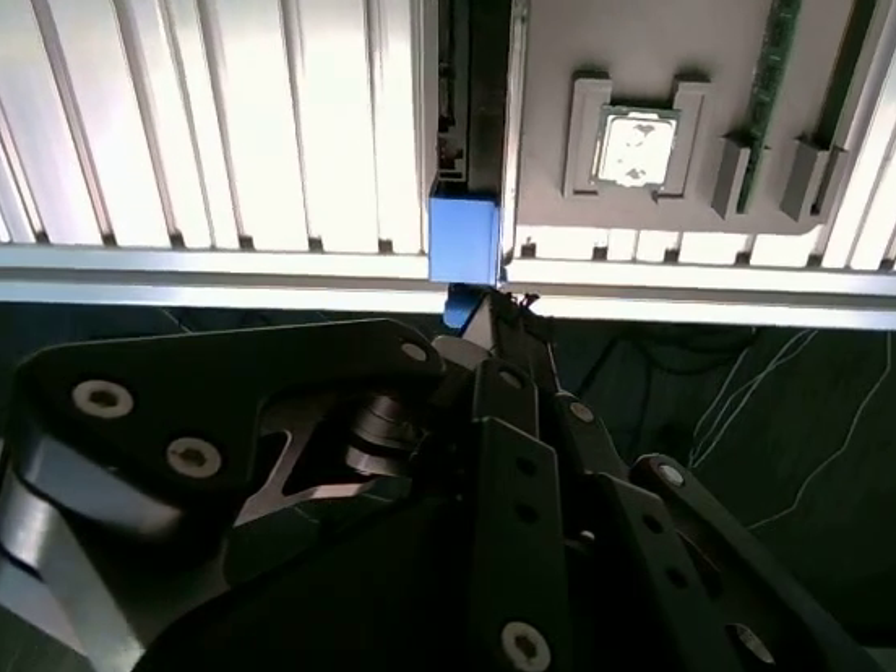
The estimated width of the processor chip is 0.035 m.
